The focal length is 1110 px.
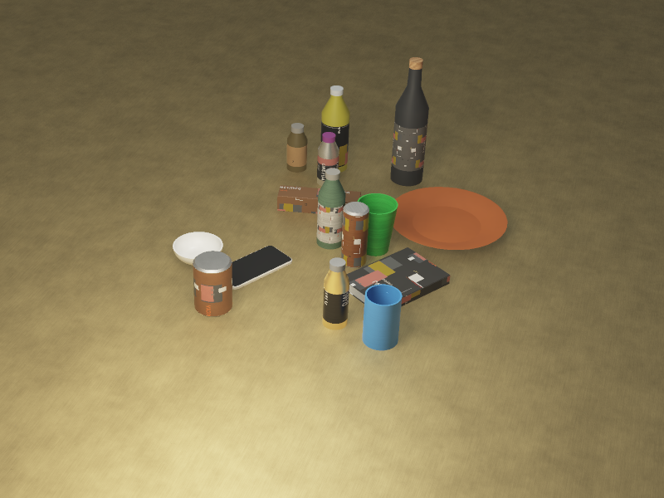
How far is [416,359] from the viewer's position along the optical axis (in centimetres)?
204.7

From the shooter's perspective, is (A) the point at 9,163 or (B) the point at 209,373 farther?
(A) the point at 9,163

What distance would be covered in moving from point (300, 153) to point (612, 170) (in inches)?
29.91

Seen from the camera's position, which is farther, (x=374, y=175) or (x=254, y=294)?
(x=374, y=175)

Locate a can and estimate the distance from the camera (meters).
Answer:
(354, 234), 2.239 meters

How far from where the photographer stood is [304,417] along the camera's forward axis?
6.248 feet

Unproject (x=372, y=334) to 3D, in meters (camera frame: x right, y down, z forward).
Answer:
(0.075, 0.159, 2.052)

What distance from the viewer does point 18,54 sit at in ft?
10.241

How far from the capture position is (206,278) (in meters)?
2.079

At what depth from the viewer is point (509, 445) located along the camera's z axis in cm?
186.6

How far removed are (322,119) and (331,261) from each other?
0.605 metres

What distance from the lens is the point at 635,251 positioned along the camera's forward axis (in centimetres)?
238.1

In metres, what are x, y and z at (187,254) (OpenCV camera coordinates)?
(-0.300, 0.011, 2.304)

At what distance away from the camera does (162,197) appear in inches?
98.43

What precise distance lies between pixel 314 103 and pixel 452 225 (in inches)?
26.45

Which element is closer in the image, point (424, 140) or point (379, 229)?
point (379, 229)

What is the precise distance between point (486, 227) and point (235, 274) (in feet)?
1.885

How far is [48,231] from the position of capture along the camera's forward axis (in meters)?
2.366
